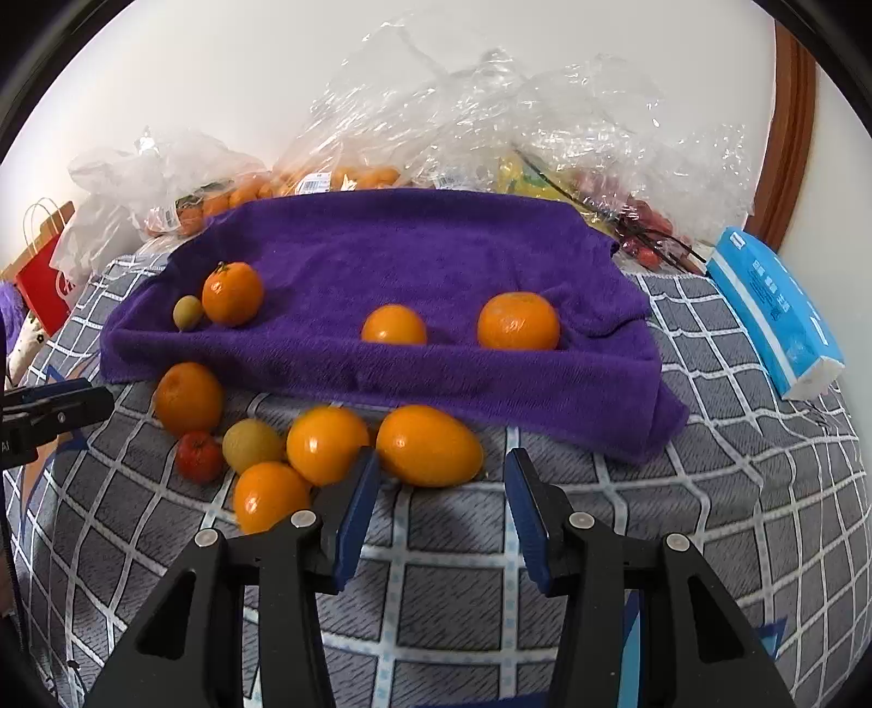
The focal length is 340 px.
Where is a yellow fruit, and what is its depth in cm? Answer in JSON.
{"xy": [422, 446], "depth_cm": 11.9}
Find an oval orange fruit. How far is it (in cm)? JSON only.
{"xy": [513, 321], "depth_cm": 15.7}
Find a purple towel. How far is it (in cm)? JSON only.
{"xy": [331, 256], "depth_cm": 25.0}
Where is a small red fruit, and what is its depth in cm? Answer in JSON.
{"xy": [198, 456], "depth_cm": 11.6}
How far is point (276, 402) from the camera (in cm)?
15.3
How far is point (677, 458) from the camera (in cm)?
13.4
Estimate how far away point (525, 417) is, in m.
0.147
